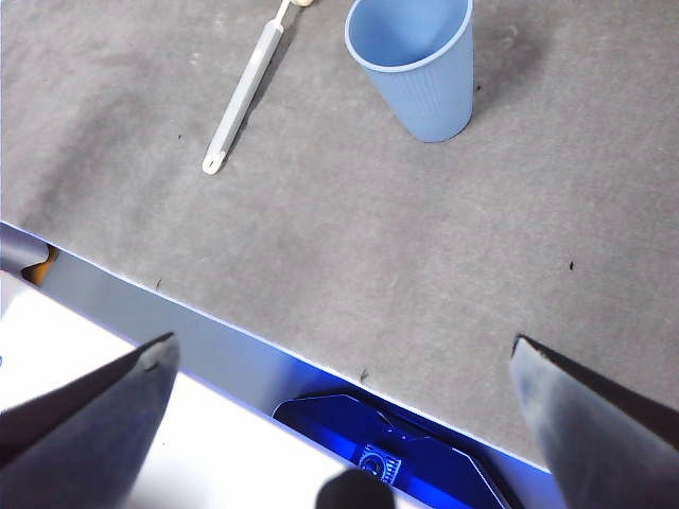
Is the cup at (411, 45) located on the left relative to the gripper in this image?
No.
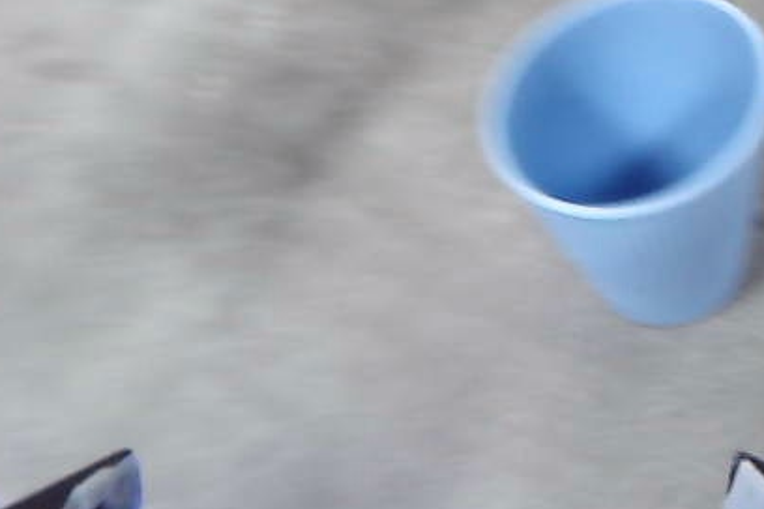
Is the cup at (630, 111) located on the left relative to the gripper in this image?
No.
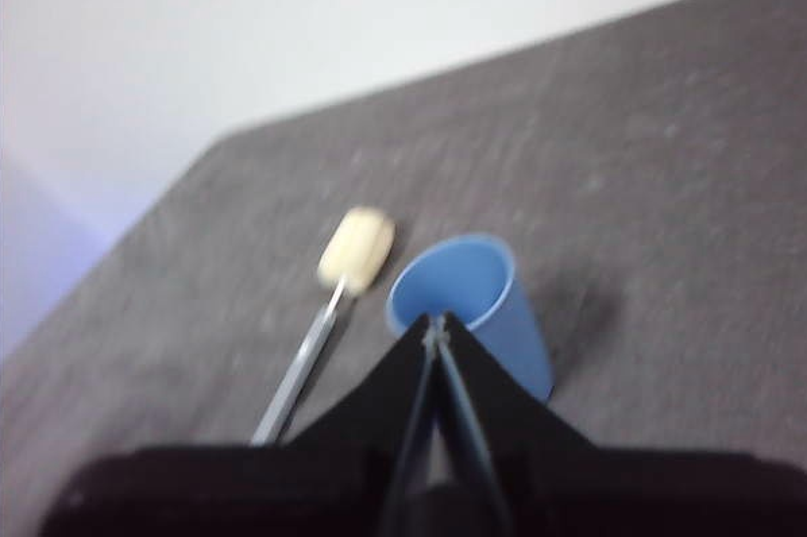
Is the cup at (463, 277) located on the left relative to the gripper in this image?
No.
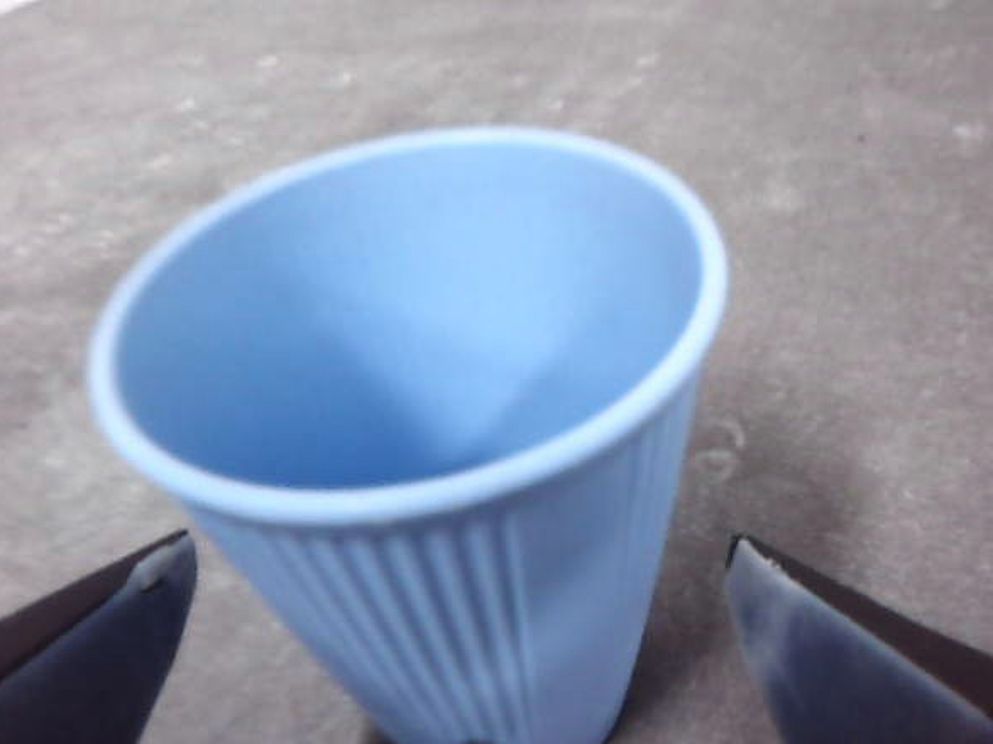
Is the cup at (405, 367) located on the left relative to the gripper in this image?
Yes.
